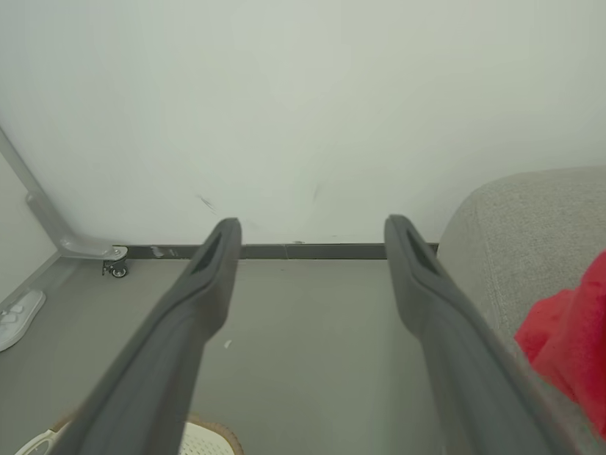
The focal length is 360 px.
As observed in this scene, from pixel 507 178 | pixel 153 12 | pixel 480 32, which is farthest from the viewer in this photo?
pixel 153 12

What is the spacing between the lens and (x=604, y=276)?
17.3cm

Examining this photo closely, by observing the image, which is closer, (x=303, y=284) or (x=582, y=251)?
(x=582, y=251)

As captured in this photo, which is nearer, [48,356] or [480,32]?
[480,32]

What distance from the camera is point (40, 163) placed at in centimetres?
80.2

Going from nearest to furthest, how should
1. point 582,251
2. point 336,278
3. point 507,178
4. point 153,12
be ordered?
point 582,251
point 507,178
point 153,12
point 336,278

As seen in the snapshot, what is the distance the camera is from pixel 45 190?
853mm

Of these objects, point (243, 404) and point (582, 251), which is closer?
point (582, 251)

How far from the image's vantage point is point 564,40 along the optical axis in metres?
0.465

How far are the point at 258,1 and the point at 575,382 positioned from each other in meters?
0.553

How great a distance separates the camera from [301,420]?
0.556m

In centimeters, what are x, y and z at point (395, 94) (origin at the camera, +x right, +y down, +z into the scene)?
(14.2, -20.5, 55.5)

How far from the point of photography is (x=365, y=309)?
0.695 m

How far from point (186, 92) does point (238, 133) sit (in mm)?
113

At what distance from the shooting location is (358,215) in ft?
2.373

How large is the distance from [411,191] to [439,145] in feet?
0.325

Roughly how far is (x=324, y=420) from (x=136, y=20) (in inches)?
27.02

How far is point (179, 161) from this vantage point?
0.723 m

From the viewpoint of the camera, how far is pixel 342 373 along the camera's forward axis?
602 millimetres

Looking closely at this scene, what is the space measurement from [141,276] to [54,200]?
0.285 meters

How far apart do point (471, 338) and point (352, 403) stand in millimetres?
549

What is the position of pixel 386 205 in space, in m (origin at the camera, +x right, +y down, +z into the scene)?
(0.157, -0.042, 0.694)

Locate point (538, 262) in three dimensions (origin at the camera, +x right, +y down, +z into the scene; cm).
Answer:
(18.6, 2.7, 29.1)
